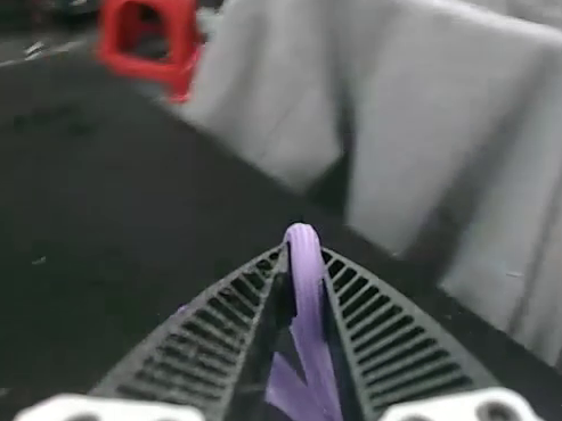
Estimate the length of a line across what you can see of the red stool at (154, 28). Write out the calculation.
Actual span ≈ 30.1 cm
Edge pixels: (101, 25), (196, 31)
Apparent span = √((196 - 101)² + (31 - 25)²) = 95 px
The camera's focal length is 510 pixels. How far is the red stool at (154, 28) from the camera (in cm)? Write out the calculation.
Depth = focal length · actual span / apparent span = 510 · 30.1 / 95 = 161.6 cm
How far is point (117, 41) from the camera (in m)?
1.75
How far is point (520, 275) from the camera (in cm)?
74.1
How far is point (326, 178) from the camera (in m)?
0.77
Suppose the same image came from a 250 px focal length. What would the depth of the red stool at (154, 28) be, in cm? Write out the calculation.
Depth = focal length · actual span / apparent span = 250 · 30.1 / 95 = 79.2 cm
